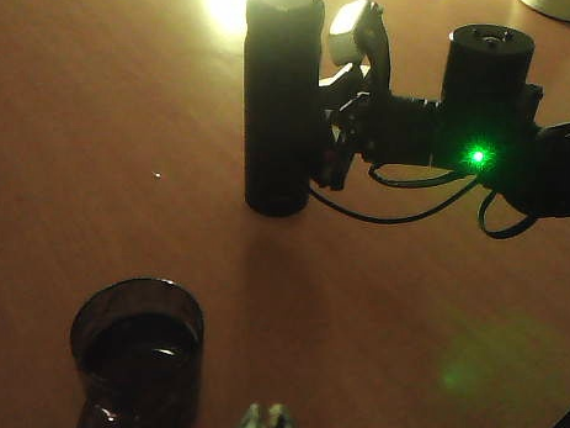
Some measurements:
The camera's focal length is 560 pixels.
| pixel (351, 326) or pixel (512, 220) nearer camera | pixel (351, 326) |
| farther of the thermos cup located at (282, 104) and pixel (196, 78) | pixel (196, 78) |
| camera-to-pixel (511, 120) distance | 0.419 meters |
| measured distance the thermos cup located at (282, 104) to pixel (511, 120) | 0.182 meters |
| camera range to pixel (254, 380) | 0.440 meters |
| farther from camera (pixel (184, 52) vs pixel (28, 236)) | pixel (184, 52) |
